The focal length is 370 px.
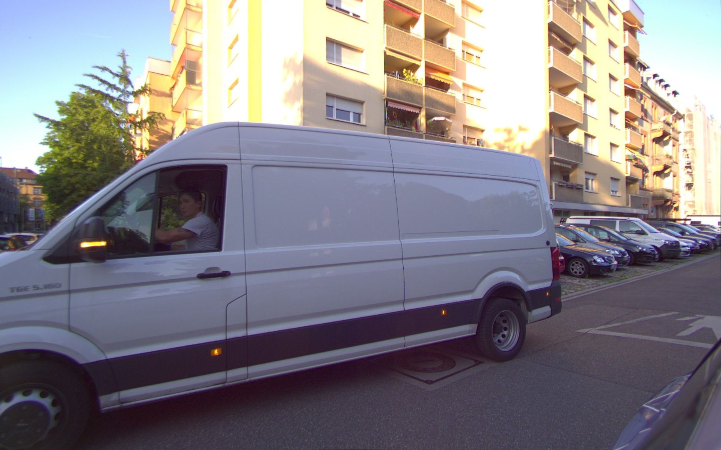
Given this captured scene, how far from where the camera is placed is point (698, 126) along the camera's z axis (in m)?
43.3

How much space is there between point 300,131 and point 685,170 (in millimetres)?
57916

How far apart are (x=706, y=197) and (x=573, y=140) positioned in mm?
34464

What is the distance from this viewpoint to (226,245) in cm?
310

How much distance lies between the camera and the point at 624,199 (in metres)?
31.4

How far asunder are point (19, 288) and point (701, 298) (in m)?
10.9

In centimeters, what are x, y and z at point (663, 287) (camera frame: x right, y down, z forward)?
(792, 164, 959)

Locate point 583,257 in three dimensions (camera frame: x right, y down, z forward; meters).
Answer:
(7.30, 1.12, 11.94)

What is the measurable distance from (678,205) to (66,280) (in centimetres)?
5478

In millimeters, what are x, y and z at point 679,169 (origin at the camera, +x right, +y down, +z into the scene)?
(35480, -5406, 40795)

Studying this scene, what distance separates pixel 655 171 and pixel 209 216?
1839 inches

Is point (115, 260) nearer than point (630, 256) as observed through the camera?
Yes

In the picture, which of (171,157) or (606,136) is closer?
(171,157)

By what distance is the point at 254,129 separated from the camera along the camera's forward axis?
336 centimetres

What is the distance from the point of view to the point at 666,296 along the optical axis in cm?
818

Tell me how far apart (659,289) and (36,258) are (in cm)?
1181

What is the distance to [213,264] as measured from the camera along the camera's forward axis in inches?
117

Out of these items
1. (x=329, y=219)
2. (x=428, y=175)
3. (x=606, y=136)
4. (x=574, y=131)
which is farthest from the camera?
(x=606, y=136)

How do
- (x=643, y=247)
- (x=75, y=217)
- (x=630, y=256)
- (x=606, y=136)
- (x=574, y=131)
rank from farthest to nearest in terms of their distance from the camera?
(x=606, y=136) > (x=574, y=131) > (x=643, y=247) > (x=630, y=256) > (x=75, y=217)

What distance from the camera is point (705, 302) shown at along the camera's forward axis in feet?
24.3

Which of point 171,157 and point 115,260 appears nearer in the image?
point 115,260

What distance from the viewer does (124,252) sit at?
9.36ft

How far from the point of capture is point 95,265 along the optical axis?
263cm
